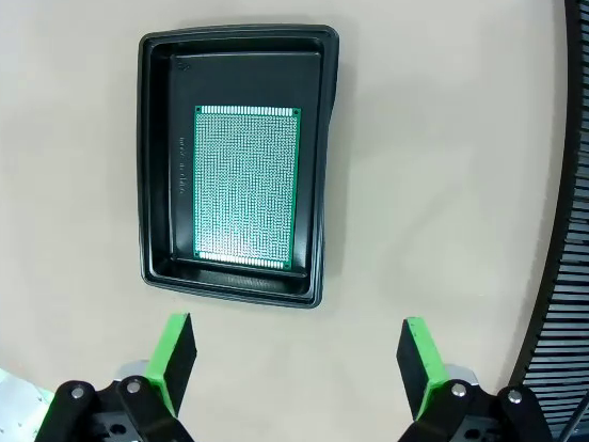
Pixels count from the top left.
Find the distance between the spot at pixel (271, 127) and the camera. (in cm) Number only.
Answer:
26.5
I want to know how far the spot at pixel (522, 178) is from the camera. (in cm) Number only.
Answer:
24.3
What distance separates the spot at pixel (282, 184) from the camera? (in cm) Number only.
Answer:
27.4
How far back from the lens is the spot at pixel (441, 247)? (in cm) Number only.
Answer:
26.7
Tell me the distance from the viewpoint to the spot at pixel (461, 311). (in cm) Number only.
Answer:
27.6
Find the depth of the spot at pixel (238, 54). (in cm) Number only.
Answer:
25.6
